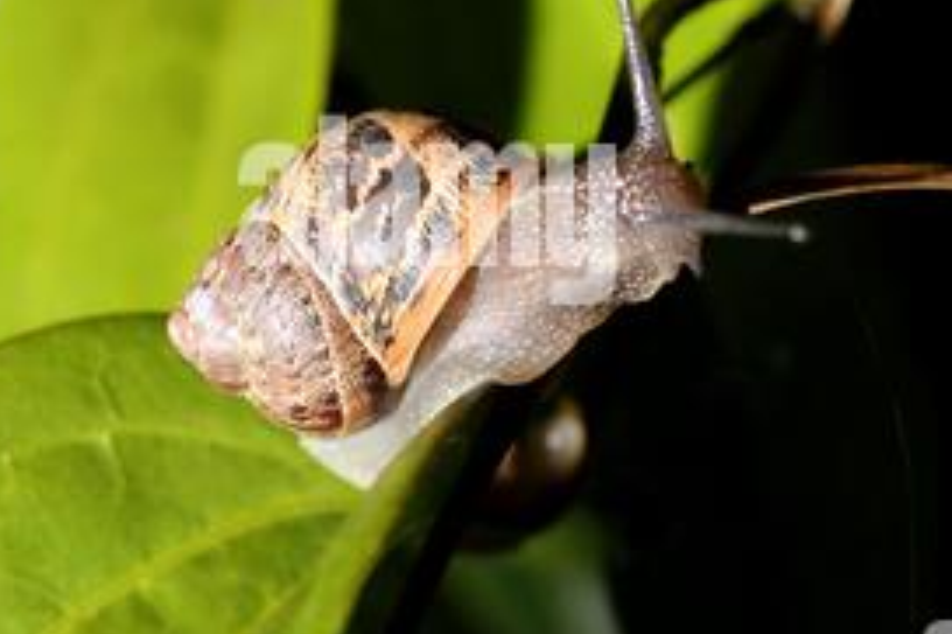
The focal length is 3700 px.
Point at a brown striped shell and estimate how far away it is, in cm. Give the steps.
Location: (344, 271)
Edges: (232, 390), (467, 138)
Size in pixels = √((467 − 232)² + (390 − 138)²) = 345 px
True size ≈ 2.7 cm
Depth = focal length × true size ÷ size in pixels = 3700 × 2.7 ÷ 345 = 29.0 cm
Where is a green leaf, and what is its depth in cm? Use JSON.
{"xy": [145, 33], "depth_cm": 34.2}
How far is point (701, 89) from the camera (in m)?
0.306
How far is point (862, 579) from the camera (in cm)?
30.7
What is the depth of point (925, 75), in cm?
35.9
